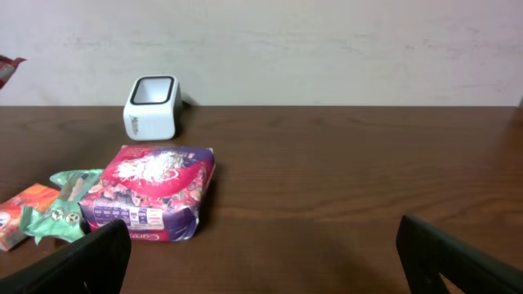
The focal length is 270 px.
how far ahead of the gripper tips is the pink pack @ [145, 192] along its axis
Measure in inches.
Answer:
6.2
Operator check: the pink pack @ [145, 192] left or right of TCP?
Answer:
left
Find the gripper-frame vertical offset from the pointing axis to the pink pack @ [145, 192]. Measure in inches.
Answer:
3.5 down
